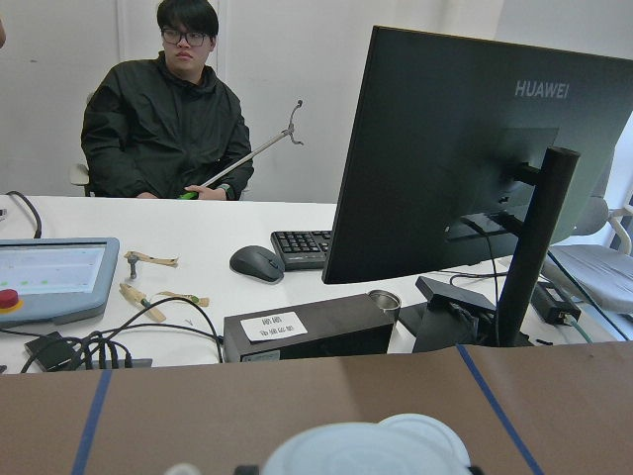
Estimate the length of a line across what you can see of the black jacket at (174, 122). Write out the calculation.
True size: about 55.9 cm
Edge pixels: (83, 148), (240, 104)
Apparent size = sqrt((240 - 83)^2 + (148 - 104)^2) = 163 px
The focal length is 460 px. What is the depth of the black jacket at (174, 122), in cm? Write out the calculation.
Depth = focal length * true size / apparent size = 460 * 55.9 / 163 = 157.8 cm
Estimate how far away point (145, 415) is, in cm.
42.3
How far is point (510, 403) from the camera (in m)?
0.490
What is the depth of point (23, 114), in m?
2.049
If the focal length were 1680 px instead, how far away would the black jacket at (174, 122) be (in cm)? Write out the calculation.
Depth = focal length * true size / apparent size = 1680 * 55.9 / 163 = 576.1 cm
